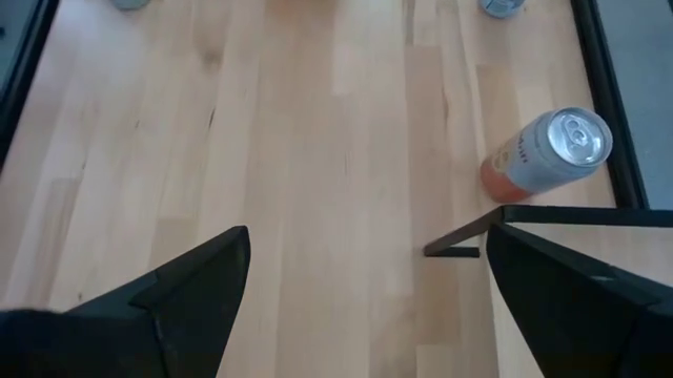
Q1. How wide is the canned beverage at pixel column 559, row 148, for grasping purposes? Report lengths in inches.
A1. 2.4 inches wide.

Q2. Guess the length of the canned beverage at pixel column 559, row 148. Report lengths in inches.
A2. About 4.9 inches, I think.

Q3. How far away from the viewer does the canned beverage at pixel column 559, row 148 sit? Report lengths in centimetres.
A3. Estimated at 28.2 centimetres.

